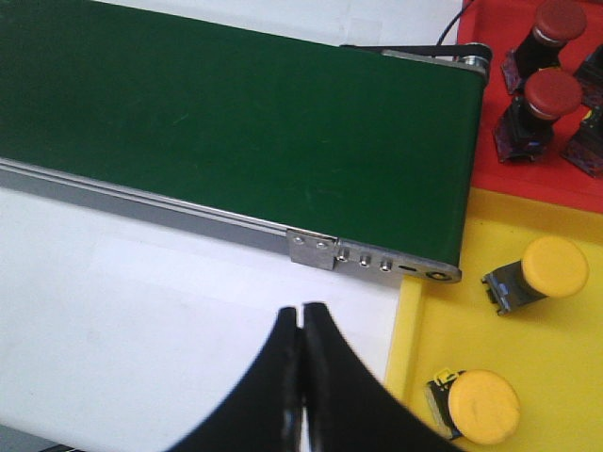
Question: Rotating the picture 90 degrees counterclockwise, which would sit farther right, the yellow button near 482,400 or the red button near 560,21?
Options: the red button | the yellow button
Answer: the yellow button

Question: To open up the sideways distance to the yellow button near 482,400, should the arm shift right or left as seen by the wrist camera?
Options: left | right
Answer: left

